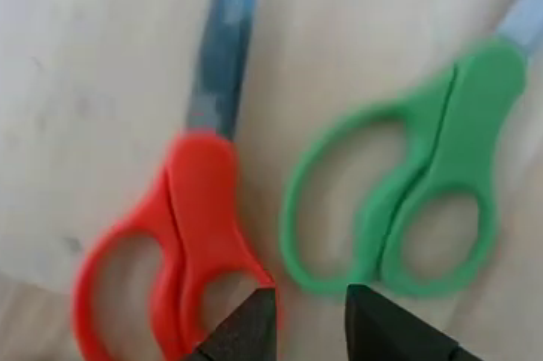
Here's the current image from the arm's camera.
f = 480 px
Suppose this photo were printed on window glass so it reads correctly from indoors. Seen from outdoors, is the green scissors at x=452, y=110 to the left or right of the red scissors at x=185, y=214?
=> left
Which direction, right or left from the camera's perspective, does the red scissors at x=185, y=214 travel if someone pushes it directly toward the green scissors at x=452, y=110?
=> right
